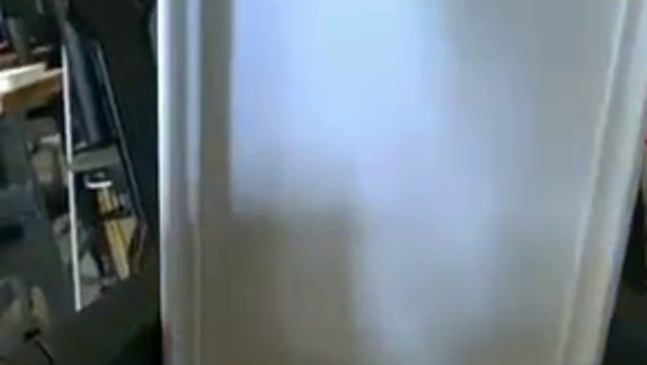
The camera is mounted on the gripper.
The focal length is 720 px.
> Along the viewing direction, how far away is point x=190, y=221 in mm?
about 78 mm
> How far is point x=645, y=323 from me, looking through this camera in mm?
about 82 mm
> I want to know how far point x=230, y=239 is from point x=645, y=323. Use mm.
about 47 mm
> Can you measure point x=190, y=221 to point x=252, y=223 in mm?
about 7 mm
